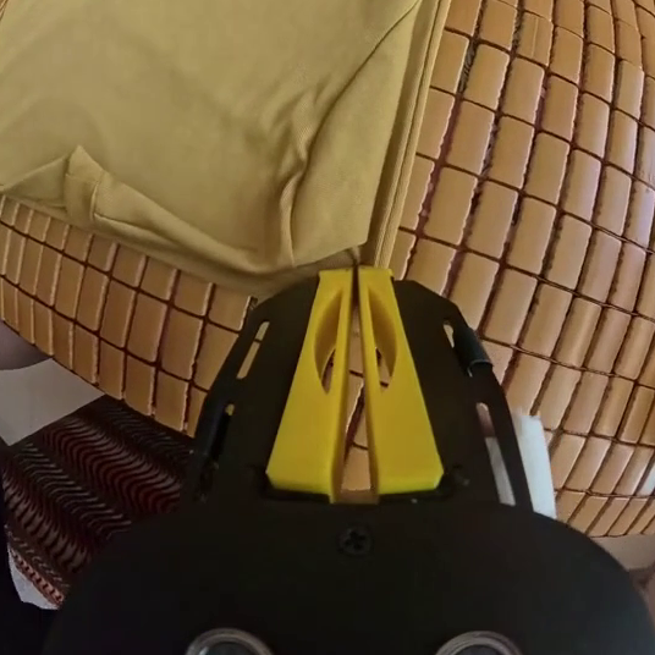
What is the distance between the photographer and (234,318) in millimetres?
197

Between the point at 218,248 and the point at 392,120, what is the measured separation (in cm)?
12.2

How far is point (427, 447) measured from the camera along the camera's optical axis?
0.07 metres

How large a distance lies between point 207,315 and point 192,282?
22 millimetres

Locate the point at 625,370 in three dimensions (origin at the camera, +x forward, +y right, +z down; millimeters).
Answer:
(173, 194, 38)

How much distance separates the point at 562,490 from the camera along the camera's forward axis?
194 millimetres

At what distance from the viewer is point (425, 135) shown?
0.16 m

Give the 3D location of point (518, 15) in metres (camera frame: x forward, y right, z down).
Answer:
(0.137, 0.123, -0.199)

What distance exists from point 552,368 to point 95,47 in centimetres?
40.2

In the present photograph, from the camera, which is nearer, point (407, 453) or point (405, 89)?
point (407, 453)

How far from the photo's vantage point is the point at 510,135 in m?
0.16

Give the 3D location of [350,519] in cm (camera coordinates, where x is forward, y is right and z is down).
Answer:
(5.3, 0.3, 3.2)

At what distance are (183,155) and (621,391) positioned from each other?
12.76 inches

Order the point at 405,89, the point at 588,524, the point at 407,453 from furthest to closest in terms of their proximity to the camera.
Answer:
1. the point at 588,524
2. the point at 405,89
3. the point at 407,453

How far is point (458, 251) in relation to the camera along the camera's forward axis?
0.18 metres

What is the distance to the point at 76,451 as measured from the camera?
43.4cm

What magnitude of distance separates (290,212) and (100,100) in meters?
0.18

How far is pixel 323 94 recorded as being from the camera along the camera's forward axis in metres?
0.17

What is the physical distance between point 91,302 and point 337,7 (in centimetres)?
25.7

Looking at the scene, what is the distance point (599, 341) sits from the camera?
17.3 centimetres

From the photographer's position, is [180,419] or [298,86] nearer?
[298,86]

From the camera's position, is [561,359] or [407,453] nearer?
[407,453]

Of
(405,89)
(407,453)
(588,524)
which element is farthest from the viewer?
(588,524)
